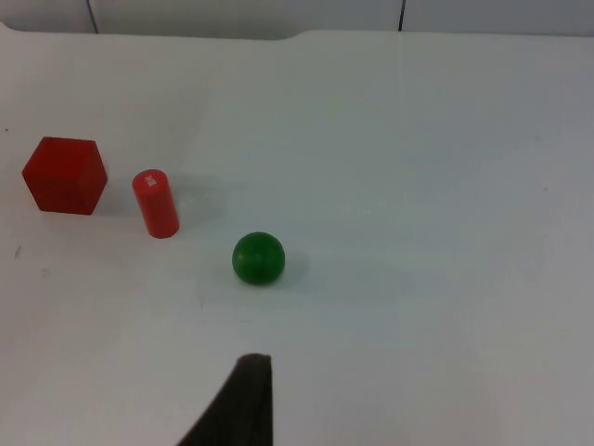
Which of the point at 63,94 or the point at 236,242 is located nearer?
the point at 236,242

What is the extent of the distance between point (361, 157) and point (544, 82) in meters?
0.254

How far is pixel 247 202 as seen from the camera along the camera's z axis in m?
0.535

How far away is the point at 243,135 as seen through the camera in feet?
1.965

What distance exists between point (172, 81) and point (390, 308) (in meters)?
0.385

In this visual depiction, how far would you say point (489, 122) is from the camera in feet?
2.007

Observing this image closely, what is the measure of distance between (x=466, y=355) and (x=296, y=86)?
1.215 feet

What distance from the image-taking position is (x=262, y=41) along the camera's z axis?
0.717 m

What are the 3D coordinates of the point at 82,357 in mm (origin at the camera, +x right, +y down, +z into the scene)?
(-161, 89, 429)

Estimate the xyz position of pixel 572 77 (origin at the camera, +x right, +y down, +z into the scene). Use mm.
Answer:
(321, -188, 664)

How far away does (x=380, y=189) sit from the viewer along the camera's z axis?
54.6cm

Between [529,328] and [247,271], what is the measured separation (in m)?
0.225

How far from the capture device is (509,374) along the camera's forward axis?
41.9cm

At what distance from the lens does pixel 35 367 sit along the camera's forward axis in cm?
42.4

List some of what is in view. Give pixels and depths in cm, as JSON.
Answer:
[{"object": "cylinder", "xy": [155, 203], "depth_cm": 47.1}, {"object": "cube", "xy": [64, 176], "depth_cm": 48.9}, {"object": "green ball", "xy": [258, 257], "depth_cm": 44.8}]

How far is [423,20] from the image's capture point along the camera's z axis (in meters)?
0.725

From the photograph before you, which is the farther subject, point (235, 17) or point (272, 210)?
point (235, 17)
